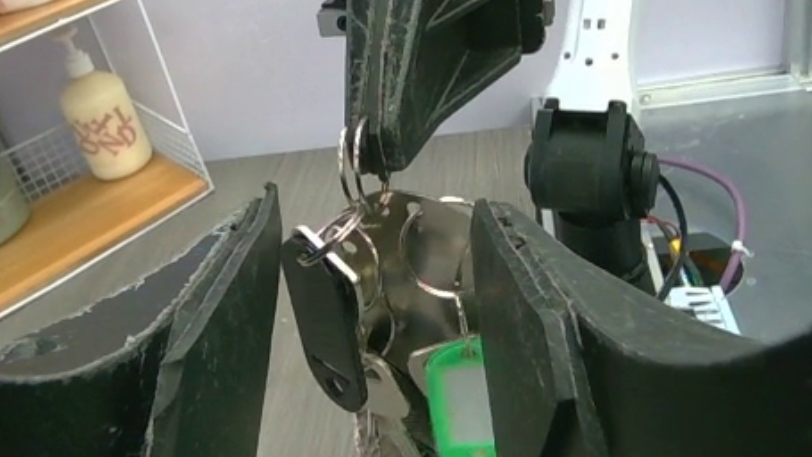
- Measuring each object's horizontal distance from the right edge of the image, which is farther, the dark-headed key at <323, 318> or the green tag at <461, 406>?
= the dark-headed key
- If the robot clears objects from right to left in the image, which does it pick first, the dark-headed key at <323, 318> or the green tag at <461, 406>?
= the green tag
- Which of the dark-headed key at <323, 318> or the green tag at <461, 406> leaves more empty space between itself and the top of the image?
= the green tag
